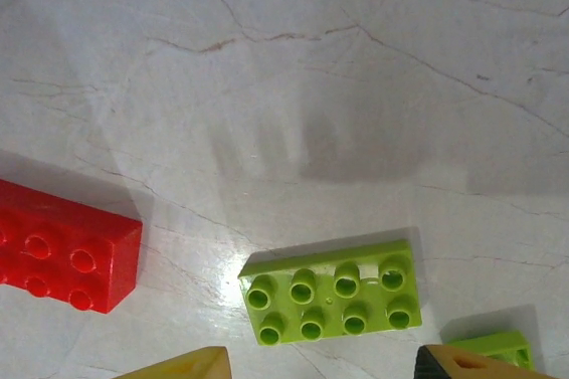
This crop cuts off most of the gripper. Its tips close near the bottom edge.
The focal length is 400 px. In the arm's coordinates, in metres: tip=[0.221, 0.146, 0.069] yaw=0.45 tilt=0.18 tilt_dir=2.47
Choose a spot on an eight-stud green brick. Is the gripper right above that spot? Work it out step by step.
Eight-stud green brick: at (332, 293)
Going straight down, the gripper lands at: (333, 278)
Gap right in the picture ≈ 0.000 m
Gap up in the picture ≈ -0.008 m
Picture right, in the arm's axes = (cos(yaw), sin(yaw)) = (cos(0.45), sin(0.45)) = (0.900, 0.435)
Picture up, in the arm's axes = (-sin(yaw), cos(yaw)) = (-0.435, 0.900)
Move = gap right · picture right + gap up · picture up = 0.000 · (0.900, 0.435) + (-0.008) · (-0.435, 0.900) = (0.003, -0.007) m
New position = tip + move = (0.221, 0.146) + (0.003, -0.007) = (0.224, 0.139) m
Length of the move = √(0.003² + (-0.007)²) = 0.008 m
Lined up (within 0.02 m)? 0.008 < 0.02, so yes
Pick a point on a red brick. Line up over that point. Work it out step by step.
Red brick: at (65, 245)
Going straight down, the gripper lands at: (333, 278)
Gap right in the picture ≈ -0.093 m
Gap up in the picture ≈ 0.013 m
Picture right, in the arm's axes = (cos(yaw), sin(yaw)) = (cos(0.45), sin(0.45)) = (0.900, 0.435)
Picture up, in the arm's axes = (-sin(yaw), cos(yaw)) = (-0.435, 0.900)
Move = gap right · picture right + gap up · picture up = -0.093 · (0.900, 0.435) + 0.013 · (-0.435, 0.900) = (-0.089, -0.029) m
New position = tip + move = (0.221, 0.146) + (-0.089, -0.029) = (0.132, 0.117) m
Length of the move = √((-0.089)² + (-0.029)²) = 0.094 m
Lined up already (within 0.02 m)? 0.094 ≥ 0.02, so no
